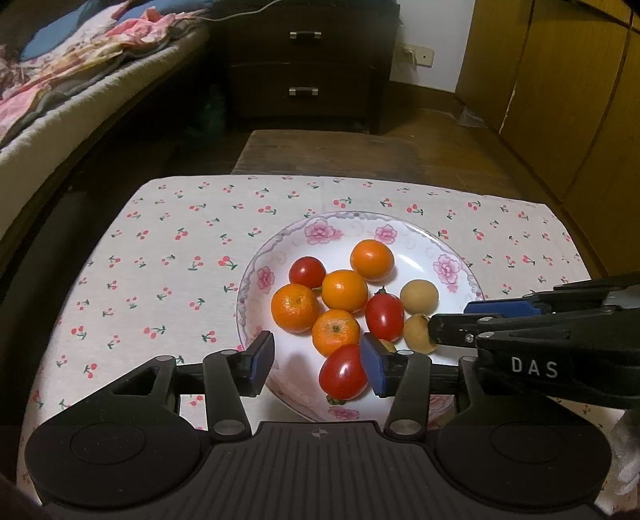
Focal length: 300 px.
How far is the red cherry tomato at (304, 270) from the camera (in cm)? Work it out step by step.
Actual size ≈ 2.6 cm
Edge pixels: (291, 266), (324, 276)
Apparent size = √((324 - 291)² + (276 - 266)²) = 34 px
Depth = focal length × actual size / apparent size = 300 × 2.6 / 34 = 22.9 cm
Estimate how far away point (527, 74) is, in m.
0.65
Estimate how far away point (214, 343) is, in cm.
21.2
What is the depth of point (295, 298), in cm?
20.2
